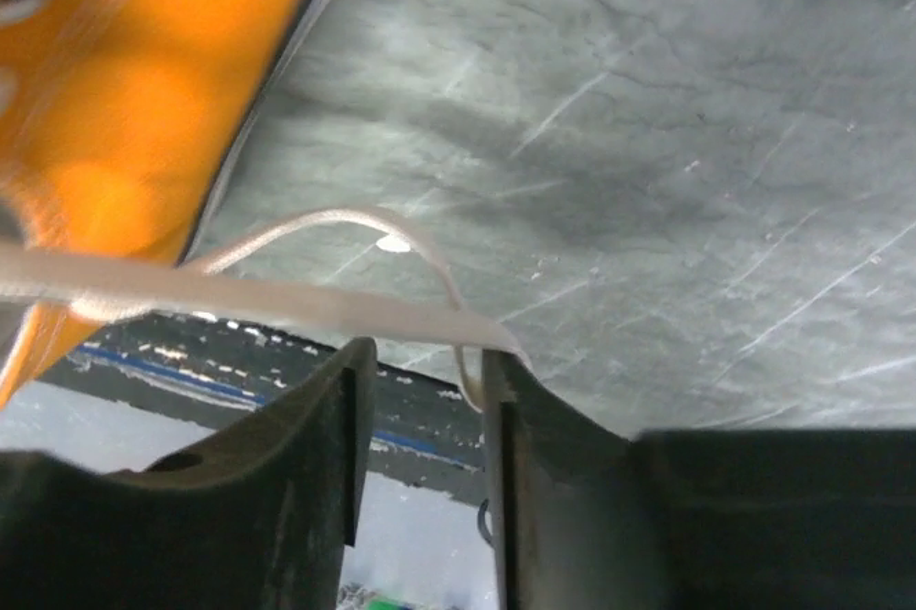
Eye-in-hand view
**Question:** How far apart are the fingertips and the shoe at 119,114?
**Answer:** 84 millimeters

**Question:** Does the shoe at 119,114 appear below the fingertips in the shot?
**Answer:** no

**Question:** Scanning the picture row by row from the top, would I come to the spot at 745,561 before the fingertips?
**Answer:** no

